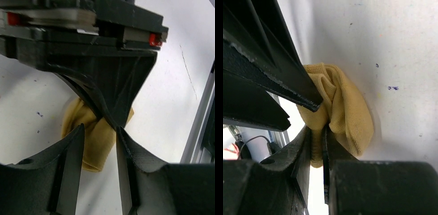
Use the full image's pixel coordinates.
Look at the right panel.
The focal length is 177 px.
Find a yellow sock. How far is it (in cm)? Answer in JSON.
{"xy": [349, 112], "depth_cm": 10.9}
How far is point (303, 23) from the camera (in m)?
0.146
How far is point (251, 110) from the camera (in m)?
0.109
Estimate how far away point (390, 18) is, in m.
0.088
